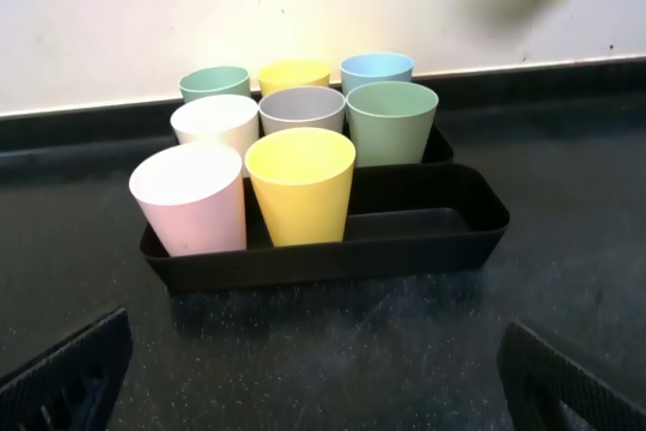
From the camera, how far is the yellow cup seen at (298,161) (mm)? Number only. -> 293
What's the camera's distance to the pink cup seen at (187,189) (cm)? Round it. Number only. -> 28
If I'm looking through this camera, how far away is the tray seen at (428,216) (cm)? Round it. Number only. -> 33
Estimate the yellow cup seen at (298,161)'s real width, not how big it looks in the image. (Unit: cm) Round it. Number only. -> 6
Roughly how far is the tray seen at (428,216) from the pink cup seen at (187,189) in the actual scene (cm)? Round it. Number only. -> 20
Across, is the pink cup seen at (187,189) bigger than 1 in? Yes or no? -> yes
